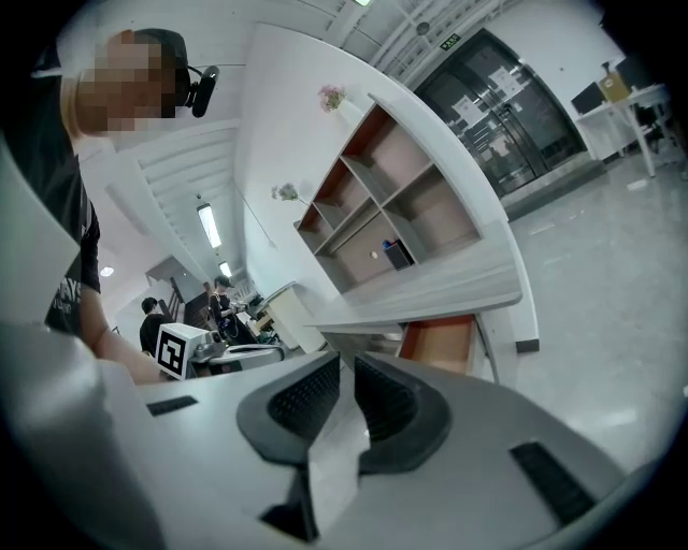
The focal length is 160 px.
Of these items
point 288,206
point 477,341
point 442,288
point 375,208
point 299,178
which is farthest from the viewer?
point 288,206

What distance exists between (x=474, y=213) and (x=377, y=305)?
11.72 inches

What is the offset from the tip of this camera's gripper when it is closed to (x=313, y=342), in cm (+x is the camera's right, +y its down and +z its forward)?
(-21.8, 41.7, 94.8)

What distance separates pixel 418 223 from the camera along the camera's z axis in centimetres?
41.8

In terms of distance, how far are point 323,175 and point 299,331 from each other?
0.938 meters

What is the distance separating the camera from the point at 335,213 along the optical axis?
1.887 ft

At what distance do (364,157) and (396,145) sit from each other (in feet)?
0.323

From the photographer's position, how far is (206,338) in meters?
0.142

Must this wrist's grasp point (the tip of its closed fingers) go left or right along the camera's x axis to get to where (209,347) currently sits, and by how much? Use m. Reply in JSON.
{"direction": "left", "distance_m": 0.144}

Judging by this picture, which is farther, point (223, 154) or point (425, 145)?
point (223, 154)

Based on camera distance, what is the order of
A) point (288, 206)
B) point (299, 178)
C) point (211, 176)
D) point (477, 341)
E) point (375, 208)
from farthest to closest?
point (211, 176) → point (288, 206) → point (299, 178) → point (375, 208) → point (477, 341)

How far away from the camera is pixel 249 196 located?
114.1cm

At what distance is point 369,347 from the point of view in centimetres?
70.1

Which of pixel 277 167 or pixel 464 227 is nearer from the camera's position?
pixel 464 227

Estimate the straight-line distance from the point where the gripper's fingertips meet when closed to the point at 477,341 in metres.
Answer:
0.207

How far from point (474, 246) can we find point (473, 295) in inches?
6.30

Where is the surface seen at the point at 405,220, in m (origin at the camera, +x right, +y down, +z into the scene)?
(0.168, -0.150, 0.431)

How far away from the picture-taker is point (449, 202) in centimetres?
33.4

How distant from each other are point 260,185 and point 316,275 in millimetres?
722

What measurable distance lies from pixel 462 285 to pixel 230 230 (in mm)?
2544

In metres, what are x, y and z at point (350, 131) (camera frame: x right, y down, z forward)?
(0.015, -0.436, 0.402)

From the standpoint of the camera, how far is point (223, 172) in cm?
110.8

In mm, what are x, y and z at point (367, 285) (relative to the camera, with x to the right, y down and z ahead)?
(75, 41, 578)

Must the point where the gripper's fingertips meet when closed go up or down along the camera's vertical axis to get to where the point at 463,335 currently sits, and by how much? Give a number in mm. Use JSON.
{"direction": "down", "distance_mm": 42}

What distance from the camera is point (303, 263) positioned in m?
1.065

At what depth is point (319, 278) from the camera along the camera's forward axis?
3.356ft
